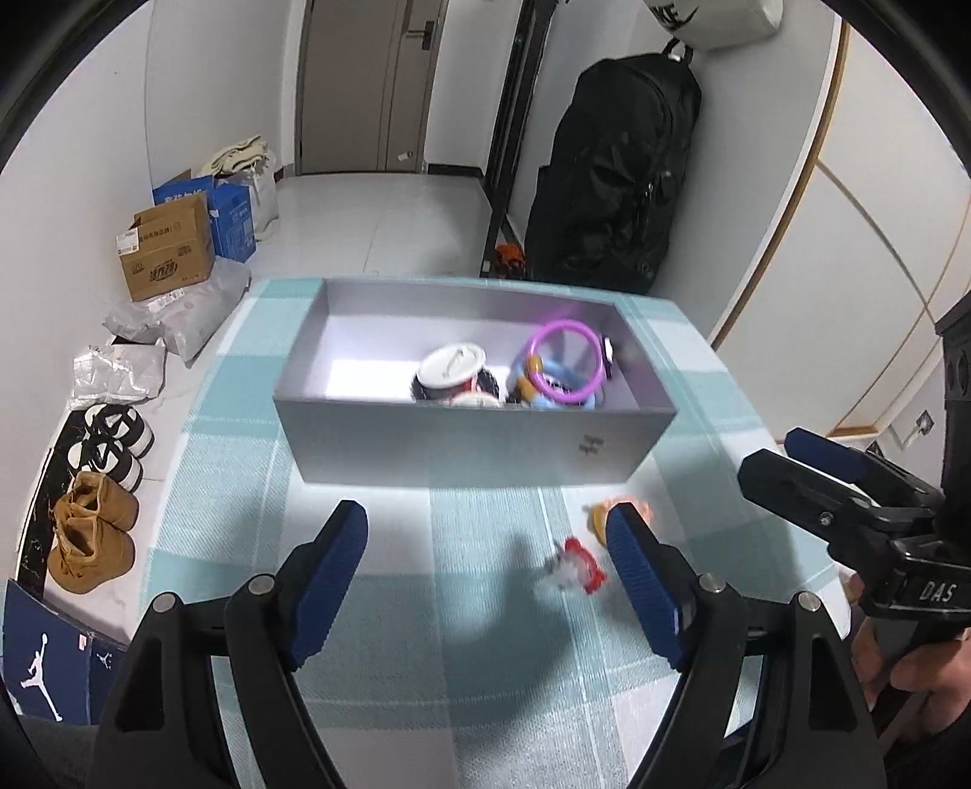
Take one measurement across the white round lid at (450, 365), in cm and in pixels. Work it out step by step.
Actual size ~ 4.2 cm
Endpoints: (417, 376), (485, 354)
Apparent size = sqrt((485 - 417)**2 + (376 - 354)**2) = 71 px
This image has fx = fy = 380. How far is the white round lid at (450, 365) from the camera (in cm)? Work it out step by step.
Distance = focal length * actual size / apparent size = 380 * 4.2 / 71 = 22.5 cm
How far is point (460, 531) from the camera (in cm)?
17.3
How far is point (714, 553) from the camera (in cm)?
18.0
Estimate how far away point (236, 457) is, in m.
0.172
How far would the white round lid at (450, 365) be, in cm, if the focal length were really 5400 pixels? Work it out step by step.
Distance = focal length * actual size / apparent size = 5400 * 4.2 / 71 = 319.4 cm
